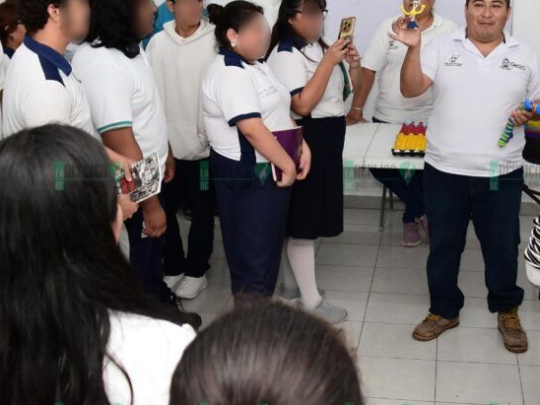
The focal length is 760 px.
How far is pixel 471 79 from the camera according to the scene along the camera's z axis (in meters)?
3.14

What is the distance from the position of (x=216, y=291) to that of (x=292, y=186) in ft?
2.90

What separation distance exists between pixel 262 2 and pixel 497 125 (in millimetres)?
2668

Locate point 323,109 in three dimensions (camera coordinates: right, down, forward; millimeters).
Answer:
(264, -455, 3694)

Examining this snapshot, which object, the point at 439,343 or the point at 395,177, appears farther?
the point at 395,177

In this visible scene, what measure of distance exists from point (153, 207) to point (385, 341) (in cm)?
130

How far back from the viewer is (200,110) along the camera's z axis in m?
3.85

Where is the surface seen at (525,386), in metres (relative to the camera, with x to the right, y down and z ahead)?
(1.06, 0.76, 3.11)

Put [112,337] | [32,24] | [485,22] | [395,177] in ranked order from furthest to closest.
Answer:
[395,177] > [485,22] > [32,24] > [112,337]

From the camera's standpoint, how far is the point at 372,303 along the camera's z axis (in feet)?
13.0

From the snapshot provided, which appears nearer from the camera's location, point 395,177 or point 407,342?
point 407,342

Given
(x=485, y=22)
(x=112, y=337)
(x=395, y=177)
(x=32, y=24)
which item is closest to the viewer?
(x=112, y=337)

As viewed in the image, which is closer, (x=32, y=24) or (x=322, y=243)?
(x=32, y=24)

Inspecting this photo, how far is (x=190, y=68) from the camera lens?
386 centimetres

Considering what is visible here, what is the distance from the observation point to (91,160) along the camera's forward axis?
1.19 meters

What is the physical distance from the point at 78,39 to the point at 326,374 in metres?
2.22

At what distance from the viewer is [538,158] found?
353 centimetres

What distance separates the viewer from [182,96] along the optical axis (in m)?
3.90

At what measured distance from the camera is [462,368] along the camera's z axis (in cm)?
329

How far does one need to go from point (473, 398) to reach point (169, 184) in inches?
72.1

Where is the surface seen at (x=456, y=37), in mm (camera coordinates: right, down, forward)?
(807, -711, 3212)

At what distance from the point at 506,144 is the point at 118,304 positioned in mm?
2366

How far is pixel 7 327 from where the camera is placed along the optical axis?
3.68 ft
